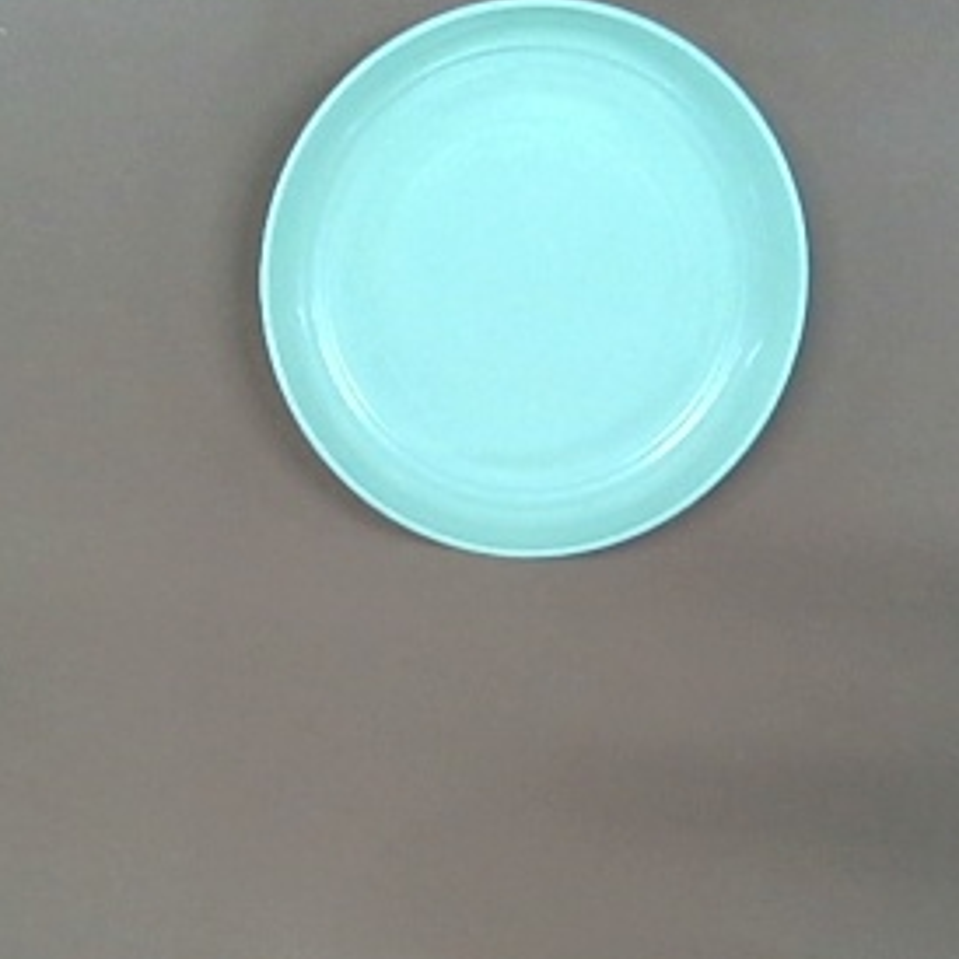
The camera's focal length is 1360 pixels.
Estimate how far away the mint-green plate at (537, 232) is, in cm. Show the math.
Real size ≈ 19.7 cm
Edges: (264, 276), (806, 276)
Size in the image = 806 - 264 = 542 px
Depth = focal length · real size / size in the image = 1360 · 19.7 / 542 = 49.4 cm
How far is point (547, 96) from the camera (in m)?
0.487
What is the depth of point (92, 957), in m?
0.608
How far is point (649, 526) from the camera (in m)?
0.519
